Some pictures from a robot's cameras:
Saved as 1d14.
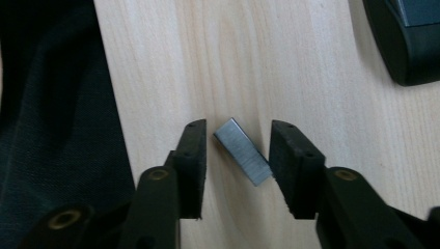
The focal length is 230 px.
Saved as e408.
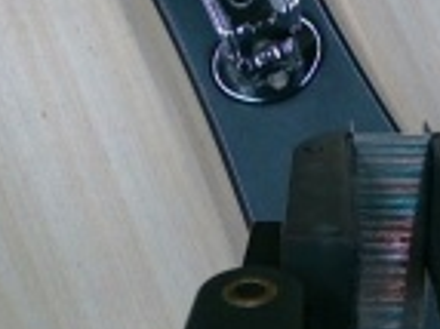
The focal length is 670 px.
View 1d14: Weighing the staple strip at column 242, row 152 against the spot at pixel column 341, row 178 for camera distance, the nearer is the spot at pixel column 341, row 178.
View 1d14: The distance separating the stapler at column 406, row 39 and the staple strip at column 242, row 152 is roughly 3.5 inches.
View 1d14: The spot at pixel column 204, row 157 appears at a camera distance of 3.4 inches.
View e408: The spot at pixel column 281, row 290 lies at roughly 2.8 inches from the camera.
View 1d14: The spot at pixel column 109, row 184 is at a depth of 5.9 inches.
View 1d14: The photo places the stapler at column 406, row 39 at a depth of 3.9 inches.
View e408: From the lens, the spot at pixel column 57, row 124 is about 7.4 inches away.
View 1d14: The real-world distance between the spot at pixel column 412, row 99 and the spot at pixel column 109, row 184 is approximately 7.3 inches.
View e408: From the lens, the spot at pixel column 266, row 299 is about 2.8 inches away.
